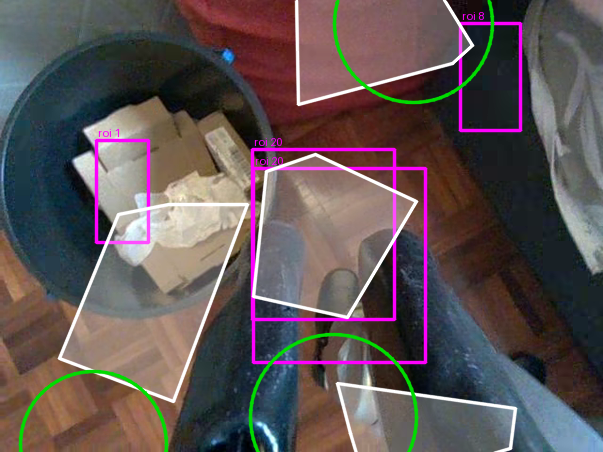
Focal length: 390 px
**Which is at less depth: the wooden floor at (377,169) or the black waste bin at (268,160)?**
the black waste bin

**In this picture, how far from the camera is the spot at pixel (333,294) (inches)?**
24.1 inches

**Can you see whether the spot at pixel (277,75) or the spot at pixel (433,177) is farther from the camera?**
the spot at pixel (433,177)

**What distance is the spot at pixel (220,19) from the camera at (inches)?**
15.4 inches

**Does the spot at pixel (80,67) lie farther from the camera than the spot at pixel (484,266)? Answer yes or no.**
no

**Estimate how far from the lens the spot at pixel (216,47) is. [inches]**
17.4 inches

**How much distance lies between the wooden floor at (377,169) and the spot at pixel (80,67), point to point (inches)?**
17.6 inches

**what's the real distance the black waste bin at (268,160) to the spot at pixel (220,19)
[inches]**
6.4 inches

